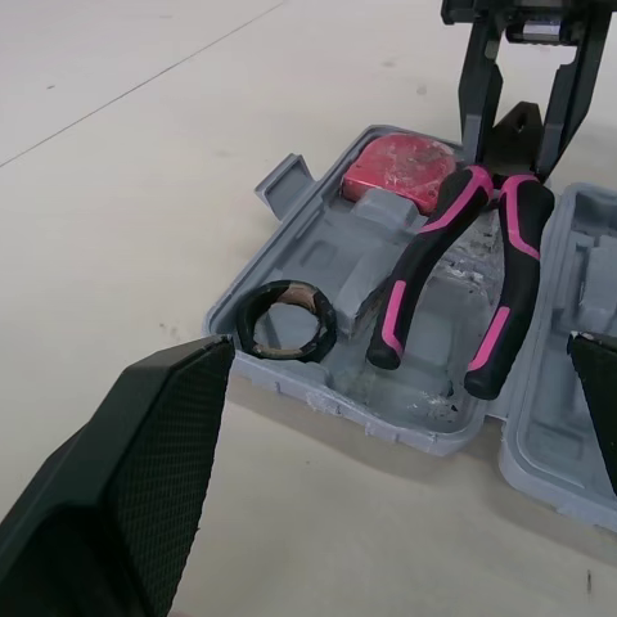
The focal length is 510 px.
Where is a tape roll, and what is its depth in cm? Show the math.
Position in the image: (248, 332)
Endpoints: (235, 321), (336, 321)
Size in the image = 336 − 235 = 101 px
Physical size ≈ 4.2 cm
Depth = focal length × physical size / size in the image = 510 × 4.2 / 101 = 21.2 cm
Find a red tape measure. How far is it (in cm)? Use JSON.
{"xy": [397, 170], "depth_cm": 29.2}
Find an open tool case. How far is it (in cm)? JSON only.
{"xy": [339, 401], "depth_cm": 18.6}
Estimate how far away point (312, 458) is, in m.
0.19
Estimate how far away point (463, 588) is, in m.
0.17
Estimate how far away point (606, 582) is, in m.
0.17
